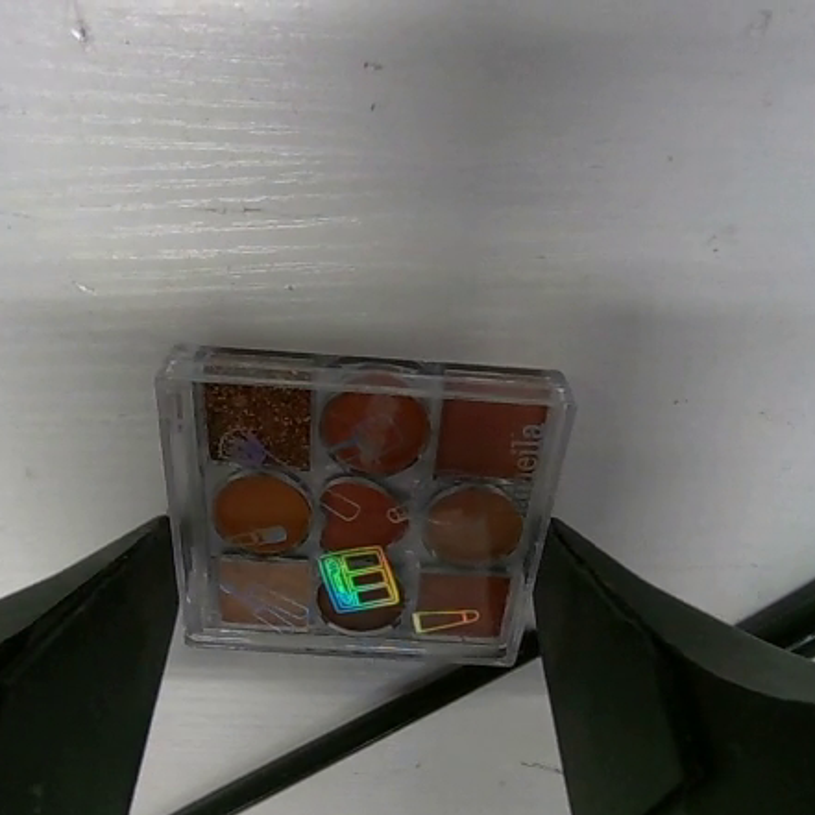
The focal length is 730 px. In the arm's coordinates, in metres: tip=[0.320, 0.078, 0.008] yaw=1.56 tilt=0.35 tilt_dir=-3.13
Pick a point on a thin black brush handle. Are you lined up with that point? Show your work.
Thin black brush handle: at (353, 742)
Spot straight below the gripper: (358, 535)
Error right in the image ≈ -0.002 m
Error up in the image ≈ -0.066 m
Image right, in the arm's axes = (cos(yaw), sin(yaw)) = (cos(1.56), sin(1.56)) = (0.011, 1.000)
Image up, in the arm's axes = (-sin(yaw), cos(yaw)) = (-1.000, 0.011)
Move = error right × image right + error up × image up = -0.002 × (0.011, 1.000) + (-0.066) × (-1.000, 0.011) = (0.066, -0.003) m
Goal = tip + move = (0.320, 0.078) + (0.066, -0.003) = (0.386, 0.075) m
Distance to move = √(0.066² + (-0.003)²) = 0.066 m
Lined up (within 0.02 m)? 0.066 ≥ 0.02, so no
